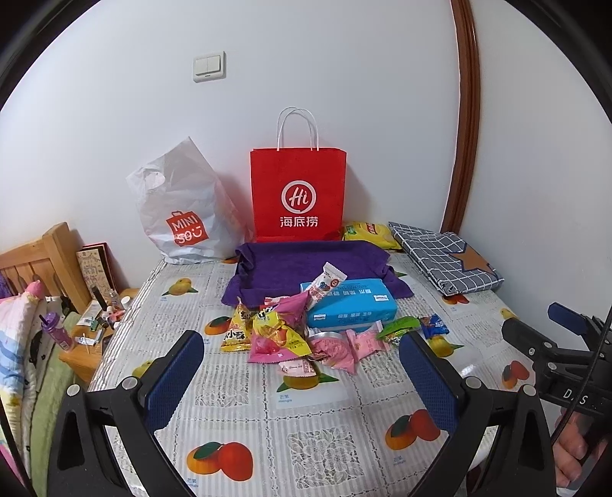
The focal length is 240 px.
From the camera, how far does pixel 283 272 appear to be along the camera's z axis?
0.548 meters

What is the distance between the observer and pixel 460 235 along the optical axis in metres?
0.723

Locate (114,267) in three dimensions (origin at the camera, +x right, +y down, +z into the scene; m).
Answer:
(-0.720, 0.006, 0.698)

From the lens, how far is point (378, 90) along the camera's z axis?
0.507 m

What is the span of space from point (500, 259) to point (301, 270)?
1.985ft

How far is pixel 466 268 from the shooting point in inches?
21.34

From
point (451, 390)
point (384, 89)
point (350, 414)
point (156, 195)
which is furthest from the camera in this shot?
point (384, 89)

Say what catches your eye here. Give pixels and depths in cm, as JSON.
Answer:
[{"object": "blue tissue pack", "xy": [350, 304], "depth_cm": 36.8}, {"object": "folded checked cloth", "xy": [446, 258], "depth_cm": 59.3}, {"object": "yellow chip bag", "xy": [369, 231], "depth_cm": 66.9}, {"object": "white plastic bag", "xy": [184, 214], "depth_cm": 49.4}, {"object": "red paper bag", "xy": [298, 193], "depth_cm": 55.7}]

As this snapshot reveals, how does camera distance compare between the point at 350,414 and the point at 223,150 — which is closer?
the point at 350,414

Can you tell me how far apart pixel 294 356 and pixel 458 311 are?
365 millimetres

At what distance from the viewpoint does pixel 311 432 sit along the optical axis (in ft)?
0.774

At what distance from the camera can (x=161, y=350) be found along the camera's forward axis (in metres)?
0.334

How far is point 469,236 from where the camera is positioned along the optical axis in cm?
67.2

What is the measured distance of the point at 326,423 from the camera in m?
0.246

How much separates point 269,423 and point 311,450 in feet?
0.206

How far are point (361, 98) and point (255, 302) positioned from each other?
0.599 metres

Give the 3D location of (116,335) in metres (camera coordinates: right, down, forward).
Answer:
(-0.366, 0.139, 0.343)

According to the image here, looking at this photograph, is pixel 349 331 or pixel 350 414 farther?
pixel 349 331
